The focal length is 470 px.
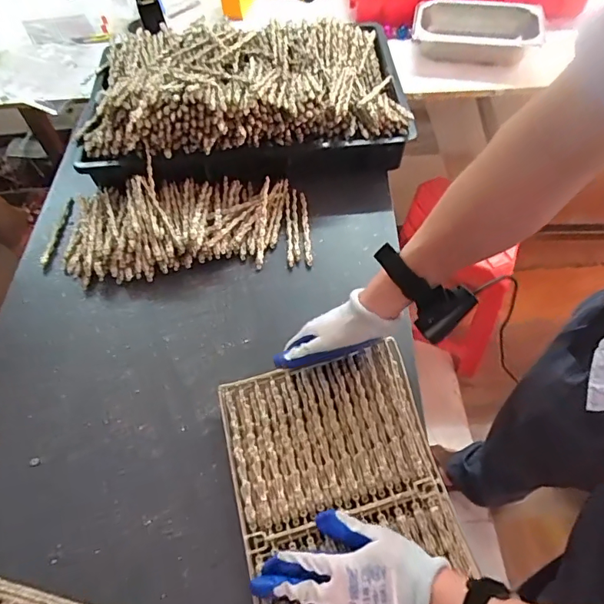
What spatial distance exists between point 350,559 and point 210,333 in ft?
1.147

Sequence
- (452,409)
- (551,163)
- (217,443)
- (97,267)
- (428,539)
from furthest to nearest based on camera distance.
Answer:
(452,409) → (97,267) → (217,443) → (428,539) → (551,163)

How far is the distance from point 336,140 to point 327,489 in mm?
562

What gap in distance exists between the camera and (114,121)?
0.747m

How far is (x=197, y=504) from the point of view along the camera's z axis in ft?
1.773

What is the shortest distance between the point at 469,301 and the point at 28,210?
1.414 meters

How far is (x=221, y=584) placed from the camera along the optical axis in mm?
496

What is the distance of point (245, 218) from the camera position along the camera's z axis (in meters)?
0.761

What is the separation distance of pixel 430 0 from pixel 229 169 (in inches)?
26.46

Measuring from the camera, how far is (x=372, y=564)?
0.442 meters

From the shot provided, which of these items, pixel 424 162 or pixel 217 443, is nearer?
pixel 217 443

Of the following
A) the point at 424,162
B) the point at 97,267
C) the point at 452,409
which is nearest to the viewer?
the point at 97,267

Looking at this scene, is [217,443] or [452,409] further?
[452,409]

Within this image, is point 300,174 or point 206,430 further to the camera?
point 300,174

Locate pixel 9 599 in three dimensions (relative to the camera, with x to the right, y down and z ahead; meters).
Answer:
(-0.294, 0.299, 0.472)

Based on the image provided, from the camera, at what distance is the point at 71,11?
1.170m

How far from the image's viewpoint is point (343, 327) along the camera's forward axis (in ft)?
1.749

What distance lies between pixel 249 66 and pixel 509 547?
118.8 cm

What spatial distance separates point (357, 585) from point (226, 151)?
636 millimetres

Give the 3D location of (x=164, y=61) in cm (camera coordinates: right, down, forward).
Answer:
(-25.8, -44.8, 87.8)

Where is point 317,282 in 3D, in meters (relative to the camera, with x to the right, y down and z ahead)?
(0.024, -0.030, 0.726)

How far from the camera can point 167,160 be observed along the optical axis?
0.775 m

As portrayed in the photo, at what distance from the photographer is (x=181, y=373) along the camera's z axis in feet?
2.088
